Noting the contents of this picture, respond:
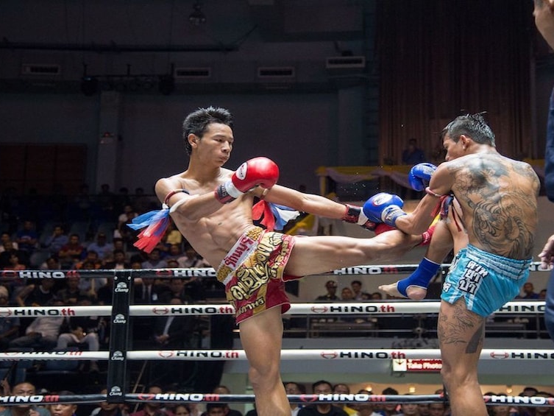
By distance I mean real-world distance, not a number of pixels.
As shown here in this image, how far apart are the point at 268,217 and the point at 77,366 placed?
4024 millimetres

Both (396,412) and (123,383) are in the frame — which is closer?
(123,383)

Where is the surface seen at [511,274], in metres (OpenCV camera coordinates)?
(0.87, 0.25, 2.59)

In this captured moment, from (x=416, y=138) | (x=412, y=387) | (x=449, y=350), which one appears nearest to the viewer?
(x=449, y=350)

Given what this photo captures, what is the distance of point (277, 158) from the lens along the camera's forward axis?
14.5 m

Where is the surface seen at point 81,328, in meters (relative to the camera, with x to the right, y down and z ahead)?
(-1.90, 1.16, 6.95)

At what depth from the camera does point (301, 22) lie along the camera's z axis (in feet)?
46.3

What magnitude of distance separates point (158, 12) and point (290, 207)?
12330 millimetres

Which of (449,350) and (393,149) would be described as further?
(393,149)

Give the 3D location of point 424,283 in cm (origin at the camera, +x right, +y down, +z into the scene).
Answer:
(63, 32, 300)

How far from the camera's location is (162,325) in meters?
6.73

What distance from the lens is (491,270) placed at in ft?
8.40

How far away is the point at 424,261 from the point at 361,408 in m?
2.84

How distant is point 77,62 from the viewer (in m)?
14.6

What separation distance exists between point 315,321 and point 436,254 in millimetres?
5714

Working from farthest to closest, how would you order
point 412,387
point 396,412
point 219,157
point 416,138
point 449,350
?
1. point 416,138
2. point 412,387
3. point 396,412
4. point 219,157
5. point 449,350

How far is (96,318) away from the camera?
7200 mm

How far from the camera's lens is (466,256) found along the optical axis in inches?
103

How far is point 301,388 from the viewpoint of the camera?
7.51 metres

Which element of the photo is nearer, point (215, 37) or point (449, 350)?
point (449, 350)

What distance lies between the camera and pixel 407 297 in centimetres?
305

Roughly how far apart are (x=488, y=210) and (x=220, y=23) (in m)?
12.8

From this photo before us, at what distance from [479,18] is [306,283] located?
6.52m
